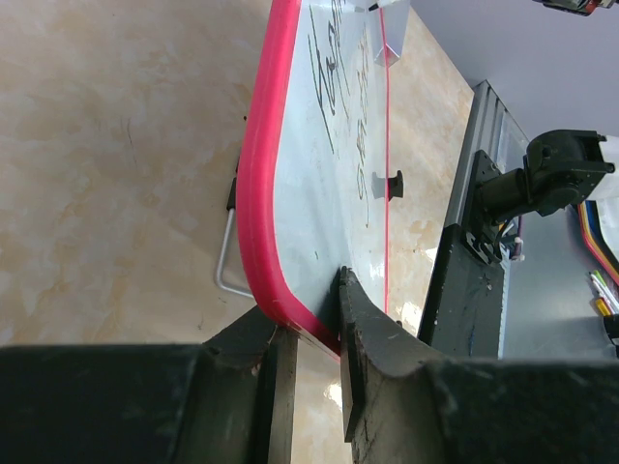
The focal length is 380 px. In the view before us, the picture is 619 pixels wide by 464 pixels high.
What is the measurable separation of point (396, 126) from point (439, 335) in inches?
10.03

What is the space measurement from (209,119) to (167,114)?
0.03 metres

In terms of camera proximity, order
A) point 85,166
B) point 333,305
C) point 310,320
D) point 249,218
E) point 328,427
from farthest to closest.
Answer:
1. point 328,427
2. point 85,166
3. point 333,305
4. point 310,320
5. point 249,218

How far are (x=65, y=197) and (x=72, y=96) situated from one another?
6.7 centimetres

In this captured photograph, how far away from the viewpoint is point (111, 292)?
21.5 cm

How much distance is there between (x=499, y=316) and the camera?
479 mm

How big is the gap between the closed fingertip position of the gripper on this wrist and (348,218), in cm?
3.5

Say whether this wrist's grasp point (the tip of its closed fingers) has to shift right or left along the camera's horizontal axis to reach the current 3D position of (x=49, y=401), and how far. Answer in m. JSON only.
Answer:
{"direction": "left", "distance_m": 0.023}

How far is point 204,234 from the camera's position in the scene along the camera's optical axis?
0.859 feet

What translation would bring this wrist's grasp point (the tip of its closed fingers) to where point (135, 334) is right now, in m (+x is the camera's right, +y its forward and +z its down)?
(-0.104, 0.068, 0.040)

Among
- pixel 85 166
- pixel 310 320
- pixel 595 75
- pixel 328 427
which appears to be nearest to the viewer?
pixel 310 320

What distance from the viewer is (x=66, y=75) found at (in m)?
0.23

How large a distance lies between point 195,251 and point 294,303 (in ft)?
0.61

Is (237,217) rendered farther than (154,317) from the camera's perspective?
No

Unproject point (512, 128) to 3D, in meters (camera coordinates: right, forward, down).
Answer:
(0.389, 0.738, -0.206)

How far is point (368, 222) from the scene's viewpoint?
23.5 centimetres

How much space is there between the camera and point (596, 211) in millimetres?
911

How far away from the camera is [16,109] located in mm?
210

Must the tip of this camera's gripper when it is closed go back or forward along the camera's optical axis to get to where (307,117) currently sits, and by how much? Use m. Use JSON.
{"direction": "back", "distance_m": 0.048}

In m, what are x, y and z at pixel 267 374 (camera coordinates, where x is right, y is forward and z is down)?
(-0.010, 0.078, 0.029)

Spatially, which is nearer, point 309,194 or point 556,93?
point 309,194

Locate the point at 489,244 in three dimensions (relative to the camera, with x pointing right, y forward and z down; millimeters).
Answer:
(237, 508, 15)

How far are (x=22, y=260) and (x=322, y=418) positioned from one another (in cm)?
22.0

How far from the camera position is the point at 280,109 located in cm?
7.9

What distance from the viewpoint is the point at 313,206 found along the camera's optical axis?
0.11m

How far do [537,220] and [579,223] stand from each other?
0.27 meters

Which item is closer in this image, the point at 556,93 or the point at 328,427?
the point at 328,427
